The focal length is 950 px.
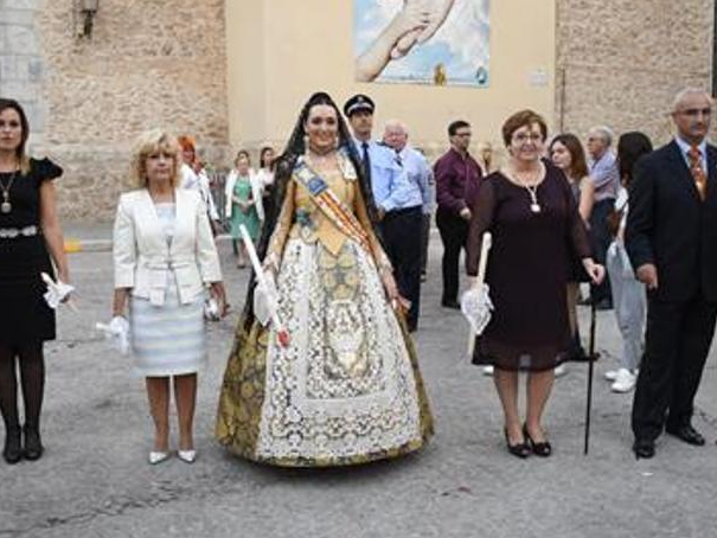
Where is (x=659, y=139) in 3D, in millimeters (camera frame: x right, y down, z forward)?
(6358, -2741, 20024)

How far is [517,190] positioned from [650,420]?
4.45 ft

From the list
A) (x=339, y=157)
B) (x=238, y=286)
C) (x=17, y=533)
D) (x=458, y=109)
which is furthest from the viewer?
(x=458, y=109)

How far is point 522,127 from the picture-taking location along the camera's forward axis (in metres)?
4.61

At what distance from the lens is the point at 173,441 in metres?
5.00

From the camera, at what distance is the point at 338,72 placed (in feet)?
52.6

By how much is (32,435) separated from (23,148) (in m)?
1.44

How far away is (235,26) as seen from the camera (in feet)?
54.0

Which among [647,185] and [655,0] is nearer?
[647,185]

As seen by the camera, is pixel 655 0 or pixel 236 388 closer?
pixel 236 388

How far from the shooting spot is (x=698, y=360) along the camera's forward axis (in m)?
4.92

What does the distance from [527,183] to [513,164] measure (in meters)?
0.12

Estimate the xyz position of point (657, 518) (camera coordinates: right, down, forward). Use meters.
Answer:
(1.24, 1.04, 3.94)

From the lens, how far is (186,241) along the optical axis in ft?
14.9

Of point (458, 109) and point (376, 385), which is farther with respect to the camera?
point (458, 109)

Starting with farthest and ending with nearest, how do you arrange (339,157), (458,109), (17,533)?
(458,109), (339,157), (17,533)

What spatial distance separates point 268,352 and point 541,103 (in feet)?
49.7

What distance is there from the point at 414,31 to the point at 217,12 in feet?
11.5

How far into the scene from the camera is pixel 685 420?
16.4 ft

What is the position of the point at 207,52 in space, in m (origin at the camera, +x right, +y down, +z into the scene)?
(-2.67, -3.83, 16.78)

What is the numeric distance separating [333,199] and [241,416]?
1.11 metres

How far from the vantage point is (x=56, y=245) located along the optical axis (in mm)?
4763

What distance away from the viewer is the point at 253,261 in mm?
4347
